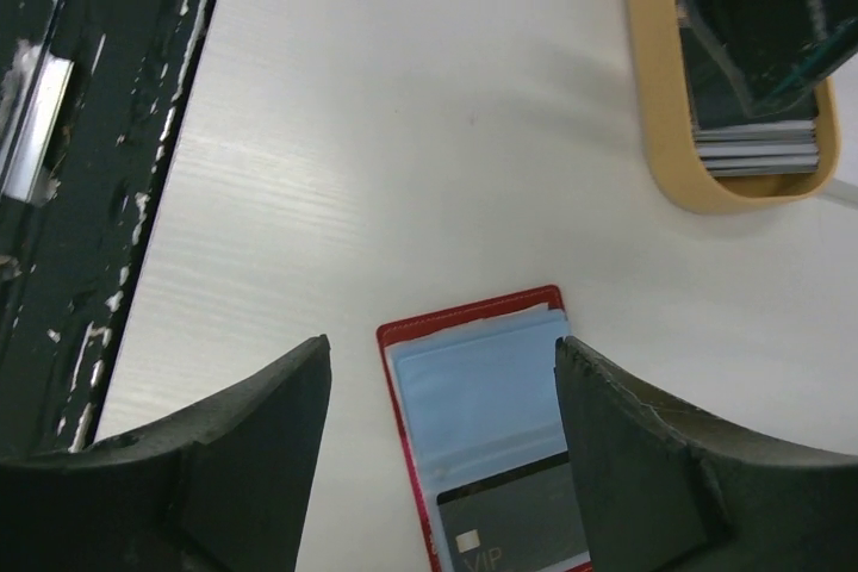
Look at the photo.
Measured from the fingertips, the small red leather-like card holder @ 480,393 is 12.7 cm away.
